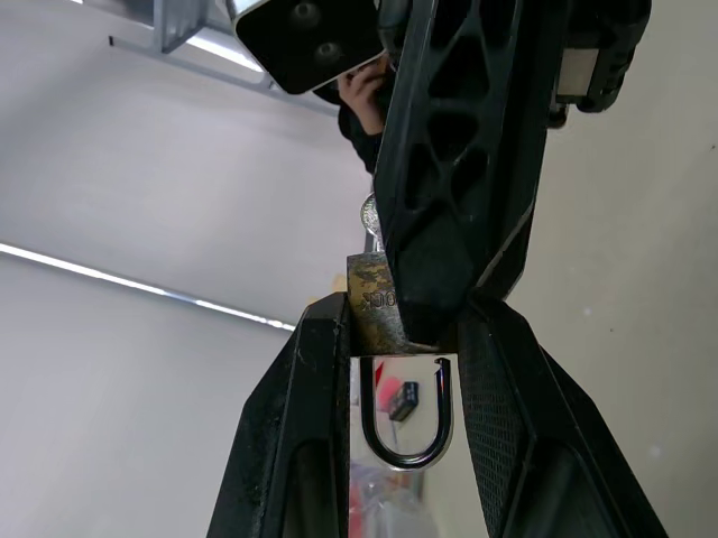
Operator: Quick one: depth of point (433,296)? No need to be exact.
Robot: 8cm.
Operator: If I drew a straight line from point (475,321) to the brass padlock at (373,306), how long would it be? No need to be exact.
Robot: 2cm.
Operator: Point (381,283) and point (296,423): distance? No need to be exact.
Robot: 4cm.
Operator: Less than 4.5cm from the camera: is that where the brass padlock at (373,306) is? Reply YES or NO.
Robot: NO.
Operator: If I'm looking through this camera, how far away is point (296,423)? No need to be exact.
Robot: 6cm.
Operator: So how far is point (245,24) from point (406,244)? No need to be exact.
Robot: 9cm.
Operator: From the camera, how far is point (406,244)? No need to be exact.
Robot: 9cm.
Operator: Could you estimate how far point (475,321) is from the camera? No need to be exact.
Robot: 8cm.
